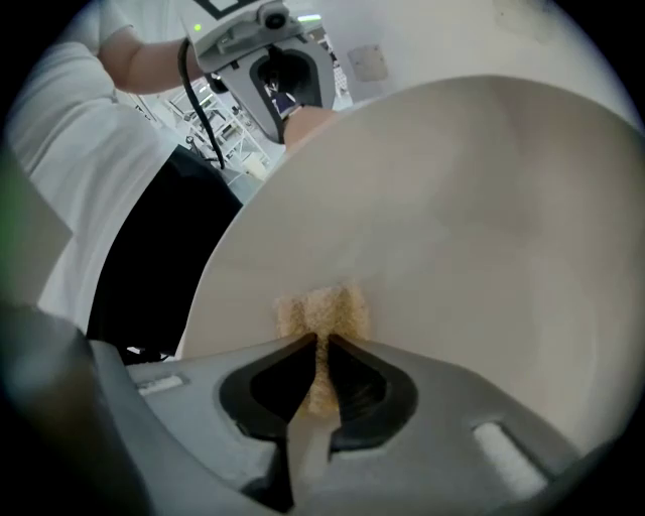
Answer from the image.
Operator: Please report the distance between the lens and the surface at (315, 340). Give it in centimeters.
Robot: Roughly 9.8 centimetres
Operator: Work out how far the surface at (315, 353) is from the camera's viewpoint. Give it in centimeters.
Robot: Roughly 9.9 centimetres
Operator: What's the depth of the coarse tan sponge in this frame? Give it in centimeters.
Robot: Roughly 11.3 centimetres
